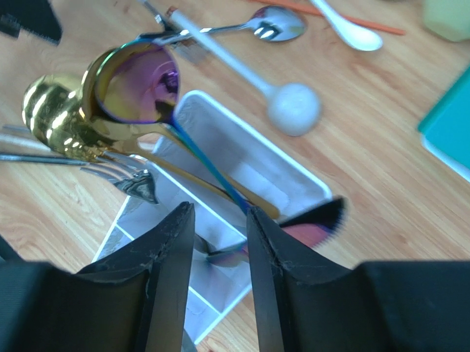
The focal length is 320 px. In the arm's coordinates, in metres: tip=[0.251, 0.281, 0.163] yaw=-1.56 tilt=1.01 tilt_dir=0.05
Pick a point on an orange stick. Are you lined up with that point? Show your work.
Orange stick: at (372, 26)
Going straight down, the gripper lands at: (226, 212)
Error right in the picture ~ 0.135 m
Error up in the picture ~ 0.175 m
Picture right, in the arm's axes = (cos(yaw), sin(yaw)) = (cos(-1.56), sin(-1.56)) = (0.011, -1.000)
Picture up, in the arm's axes = (-sin(yaw), cos(yaw)) = (1.000, 0.011)
Move = error right * picture right + error up * picture up = 0.135 * (0.011, -1.000) + 0.175 * (1.000, 0.011) = (0.176, -0.133) m
New position = tip + move = (0.251, 0.281) + (0.176, -0.133) = (0.427, 0.148) m
Distance to move = sqrt(0.176**2 + (-0.133)**2) = 0.221 m
Lined up (within 0.02 m)? 0.221 >= 0.02, so no
